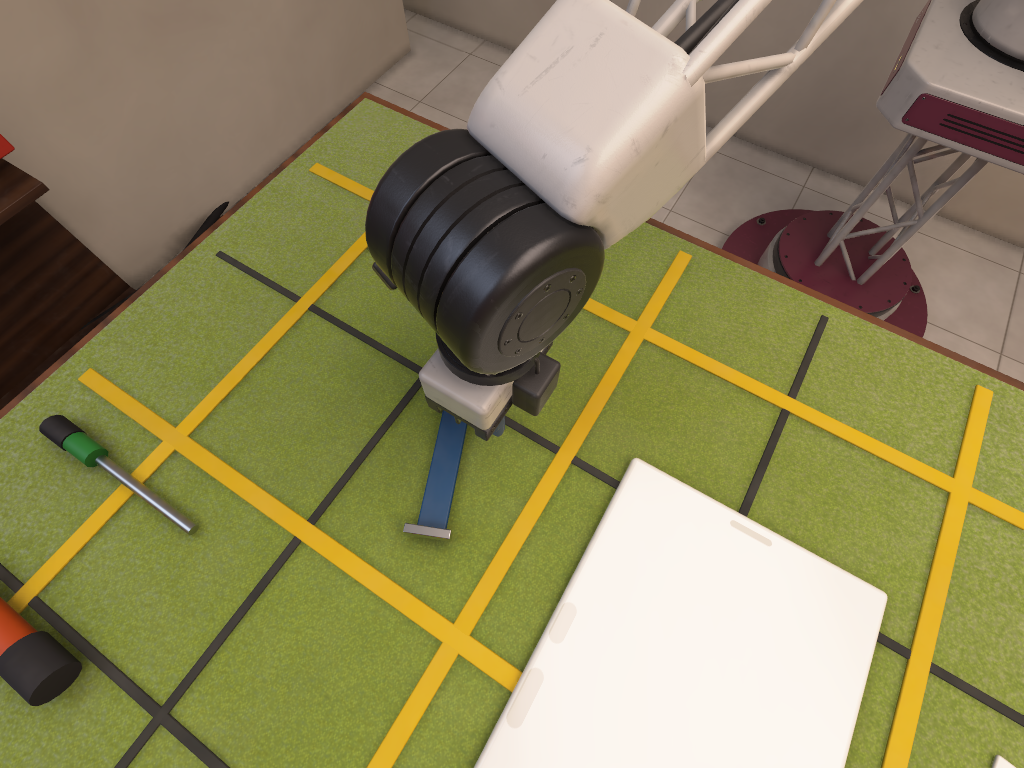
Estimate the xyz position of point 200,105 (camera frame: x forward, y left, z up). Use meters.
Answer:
(1.345, 0.823, 0.736)

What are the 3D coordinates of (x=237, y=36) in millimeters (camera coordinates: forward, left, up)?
(1341, 723, 916)

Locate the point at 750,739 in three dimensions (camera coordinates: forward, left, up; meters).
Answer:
(0.372, -0.174, -0.260)

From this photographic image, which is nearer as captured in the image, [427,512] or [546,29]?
[546,29]

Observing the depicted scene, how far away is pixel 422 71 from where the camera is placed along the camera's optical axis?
6.114 ft

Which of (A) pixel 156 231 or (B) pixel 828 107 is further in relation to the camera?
(B) pixel 828 107

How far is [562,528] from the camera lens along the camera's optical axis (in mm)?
446

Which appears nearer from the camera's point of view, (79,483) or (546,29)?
(546,29)

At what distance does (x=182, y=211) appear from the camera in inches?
56.85

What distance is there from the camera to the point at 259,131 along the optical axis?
60.31 inches

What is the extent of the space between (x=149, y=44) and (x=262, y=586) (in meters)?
1.371

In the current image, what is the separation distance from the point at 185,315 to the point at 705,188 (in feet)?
5.066

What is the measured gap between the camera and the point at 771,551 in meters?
0.429

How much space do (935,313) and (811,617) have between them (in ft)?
4.690

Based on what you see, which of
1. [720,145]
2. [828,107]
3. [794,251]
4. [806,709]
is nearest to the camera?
[720,145]

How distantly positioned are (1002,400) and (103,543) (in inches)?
33.35

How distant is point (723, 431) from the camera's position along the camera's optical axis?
0.486 m

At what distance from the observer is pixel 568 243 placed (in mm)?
216

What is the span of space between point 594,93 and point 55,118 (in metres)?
1.422

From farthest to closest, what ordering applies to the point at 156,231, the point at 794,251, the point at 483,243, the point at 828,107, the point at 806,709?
the point at 828,107 → the point at 156,231 → the point at 794,251 → the point at 806,709 → the point at 483,243

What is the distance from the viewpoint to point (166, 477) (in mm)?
465

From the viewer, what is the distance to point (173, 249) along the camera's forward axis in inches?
58.12

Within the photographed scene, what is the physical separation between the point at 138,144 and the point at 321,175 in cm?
99.7
